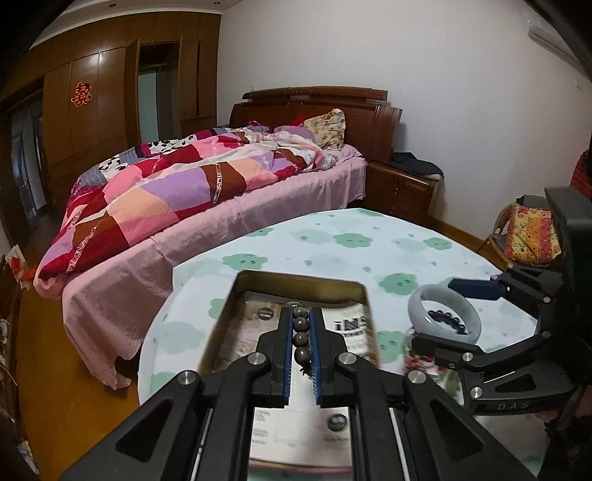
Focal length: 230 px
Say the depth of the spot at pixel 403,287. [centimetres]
Roughly 30.6 centimetres

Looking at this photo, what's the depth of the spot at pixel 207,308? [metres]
Roughly 0.255 metres

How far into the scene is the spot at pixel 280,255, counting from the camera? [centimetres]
Roughly 35.1 centimetres

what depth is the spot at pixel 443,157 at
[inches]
Roughly 56.0 inches

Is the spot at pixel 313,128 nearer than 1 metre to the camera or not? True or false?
False

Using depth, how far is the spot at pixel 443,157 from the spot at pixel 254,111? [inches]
Roughly 78.5 inches

